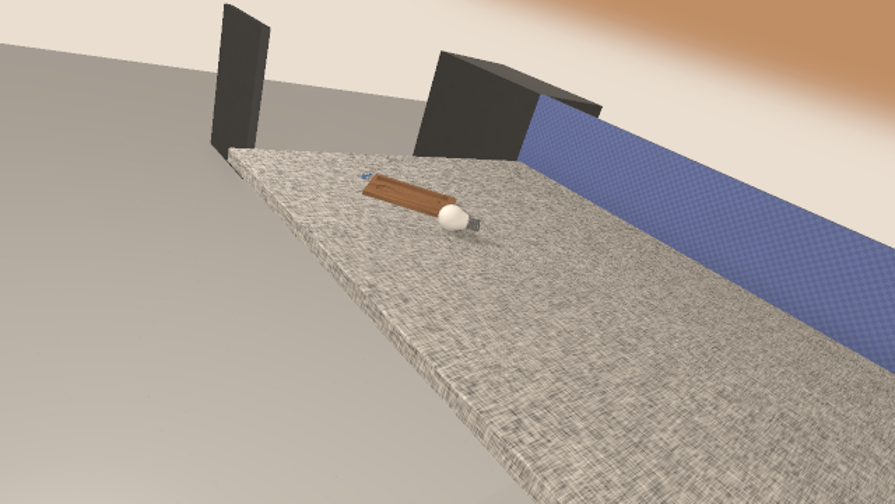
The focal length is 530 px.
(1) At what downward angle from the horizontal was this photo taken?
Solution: 25°
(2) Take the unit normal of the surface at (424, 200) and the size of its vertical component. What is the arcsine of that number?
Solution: 87°
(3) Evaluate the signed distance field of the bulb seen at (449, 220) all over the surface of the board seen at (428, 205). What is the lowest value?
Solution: 1.9 centimetres
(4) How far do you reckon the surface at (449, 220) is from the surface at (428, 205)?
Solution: 10.5 centimetres
